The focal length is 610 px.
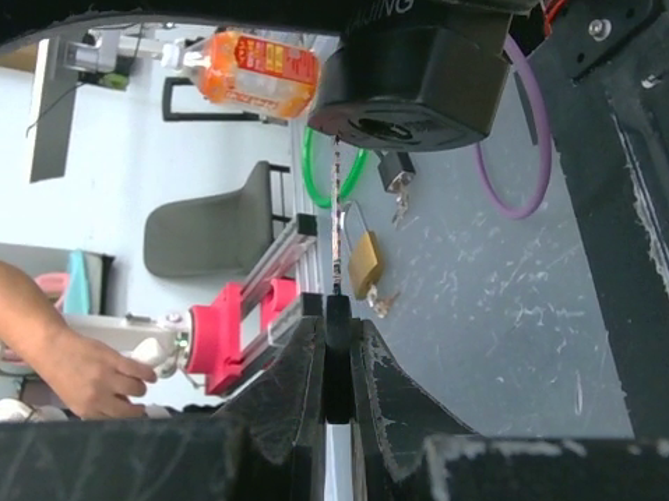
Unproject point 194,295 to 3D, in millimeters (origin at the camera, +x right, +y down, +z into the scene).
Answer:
(-588, 187, 2585)

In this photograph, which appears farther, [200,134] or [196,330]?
[200,134]

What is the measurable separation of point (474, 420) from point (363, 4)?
0.366 meters

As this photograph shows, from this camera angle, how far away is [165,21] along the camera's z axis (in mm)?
149

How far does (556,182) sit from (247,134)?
2732 millimetres

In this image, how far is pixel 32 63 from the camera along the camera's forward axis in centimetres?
262.2

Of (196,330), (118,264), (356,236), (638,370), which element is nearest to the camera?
(638,370)

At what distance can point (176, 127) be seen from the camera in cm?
289.1

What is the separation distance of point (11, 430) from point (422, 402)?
0.207 feet

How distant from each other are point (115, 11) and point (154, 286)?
2.506 metres

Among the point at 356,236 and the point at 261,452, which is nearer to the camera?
the point at 261,452

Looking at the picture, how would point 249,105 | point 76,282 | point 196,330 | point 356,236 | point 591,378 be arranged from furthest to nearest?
point 76,282, point 196,330, point 249,105, point 356,236, point 591,378

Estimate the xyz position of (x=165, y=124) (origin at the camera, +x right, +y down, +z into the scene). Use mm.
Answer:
(-801, -598, 2875)

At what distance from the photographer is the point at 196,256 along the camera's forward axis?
8.385 ft

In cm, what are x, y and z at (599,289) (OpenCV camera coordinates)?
(15.5, 2.3, 35.1)

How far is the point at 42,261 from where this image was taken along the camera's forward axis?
2.418 metres

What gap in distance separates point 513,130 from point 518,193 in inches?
1.90

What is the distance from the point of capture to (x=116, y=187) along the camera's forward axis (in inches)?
104.80

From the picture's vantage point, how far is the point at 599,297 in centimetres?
35.0

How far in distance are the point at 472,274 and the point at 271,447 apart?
1.357 feet

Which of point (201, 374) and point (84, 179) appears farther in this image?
point (84, 179)

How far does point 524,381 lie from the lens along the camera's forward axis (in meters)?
0.402

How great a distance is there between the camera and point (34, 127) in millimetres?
1005
